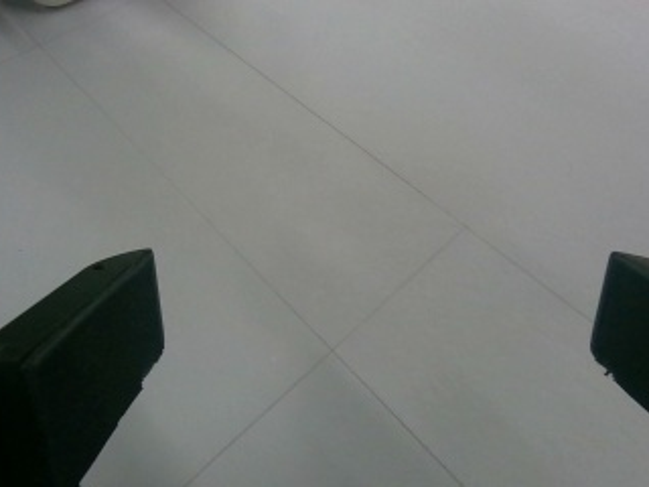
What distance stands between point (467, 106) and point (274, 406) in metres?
0.204

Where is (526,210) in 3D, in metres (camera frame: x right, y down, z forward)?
(0.105, -0.017, 0.227)

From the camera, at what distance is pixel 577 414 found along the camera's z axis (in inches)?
6.95

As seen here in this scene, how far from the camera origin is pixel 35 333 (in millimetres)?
61

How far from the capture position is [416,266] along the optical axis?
0.701 feet

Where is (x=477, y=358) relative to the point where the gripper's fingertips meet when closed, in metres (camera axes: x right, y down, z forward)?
(0.055, 0.043, 0.078)

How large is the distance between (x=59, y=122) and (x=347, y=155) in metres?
0.180

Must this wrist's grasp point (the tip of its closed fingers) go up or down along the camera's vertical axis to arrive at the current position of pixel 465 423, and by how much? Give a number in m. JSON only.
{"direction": "down", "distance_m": 0.066}

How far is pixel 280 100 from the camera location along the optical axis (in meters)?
0.276

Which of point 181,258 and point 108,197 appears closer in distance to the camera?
point 181,258

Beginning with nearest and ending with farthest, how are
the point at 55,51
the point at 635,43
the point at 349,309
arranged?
the point at 349,309
the point at 635,43
the point at 55,51

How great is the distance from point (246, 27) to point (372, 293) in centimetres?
22.3

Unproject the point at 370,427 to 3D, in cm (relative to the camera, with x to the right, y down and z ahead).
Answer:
(1.9, 7.5, 17.9)

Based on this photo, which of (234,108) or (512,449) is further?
(234,108)

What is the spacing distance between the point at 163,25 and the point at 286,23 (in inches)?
3.55

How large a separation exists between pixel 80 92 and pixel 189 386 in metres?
0.213

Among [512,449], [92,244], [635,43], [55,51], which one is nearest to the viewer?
[512,449]

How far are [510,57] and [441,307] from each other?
18.8 centimetres

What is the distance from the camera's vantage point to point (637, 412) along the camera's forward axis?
0.175 m

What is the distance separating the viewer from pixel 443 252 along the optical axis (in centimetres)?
21.7

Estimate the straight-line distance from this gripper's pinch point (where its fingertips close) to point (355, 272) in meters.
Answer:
0.102

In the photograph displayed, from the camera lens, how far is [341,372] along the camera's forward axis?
190 mm

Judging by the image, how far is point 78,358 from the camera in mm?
65

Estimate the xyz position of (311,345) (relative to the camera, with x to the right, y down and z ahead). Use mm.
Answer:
(-6, 46, 197)

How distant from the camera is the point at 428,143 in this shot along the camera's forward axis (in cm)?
25.3

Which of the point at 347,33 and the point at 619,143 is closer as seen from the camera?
the point at 619,143

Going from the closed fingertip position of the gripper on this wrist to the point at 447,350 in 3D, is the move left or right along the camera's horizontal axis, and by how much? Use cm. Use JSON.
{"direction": "right", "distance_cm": 4.3}
